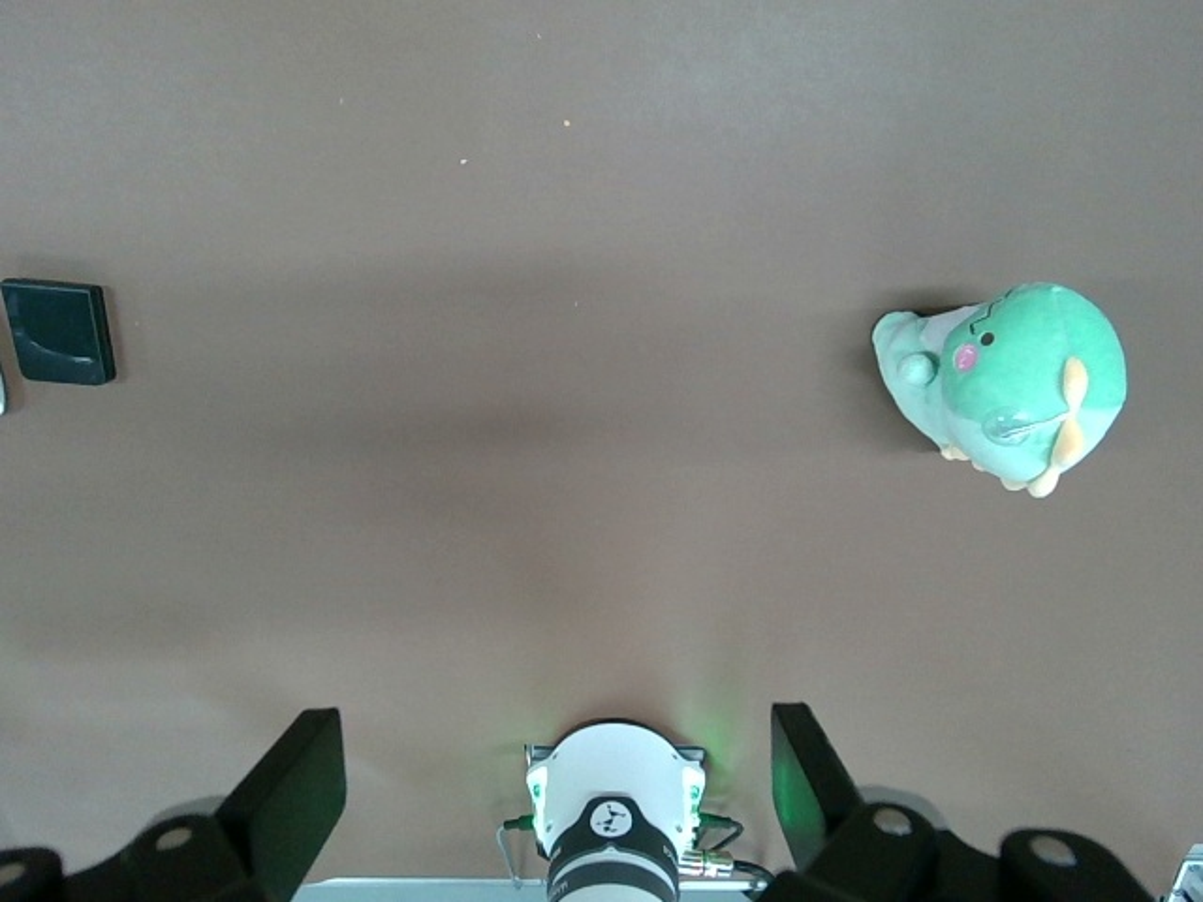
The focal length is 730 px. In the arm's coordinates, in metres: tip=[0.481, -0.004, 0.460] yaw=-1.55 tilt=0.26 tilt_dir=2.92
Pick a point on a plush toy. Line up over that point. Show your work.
Plush toy: pixel (1012, 380)
Going straight down, the gripper lands at: (622, 321)
Offset right in the picture ≈ 0.237 m
Offset up in the picture ≈ -0.003 m
Picture right, in the arm's axes = (cos(yaw), sin(yaw)) = (cos(-1.55), sin(-1.55)) = (0.021, -1.000)
Picture up, in the arm's axes = (-sin(yaw), cos(yaw)) = (1.000, 0.021)
Move = offset right × picture right + offset up × picture up = 0.237 × (0.021, -1.000) + (-0.003) × (1.000, 0.021) = (0.002, -0.237) m
Target = tip + move = (0.481, -0.004) + (0.002, -0.237) = (0.483, -0.241) m
Length of the move = √(0.002² + (-0.237)²) = 0.237 m
Lined up before moving (within 0.02 m)? 0.237 ≥ 0.02, so no
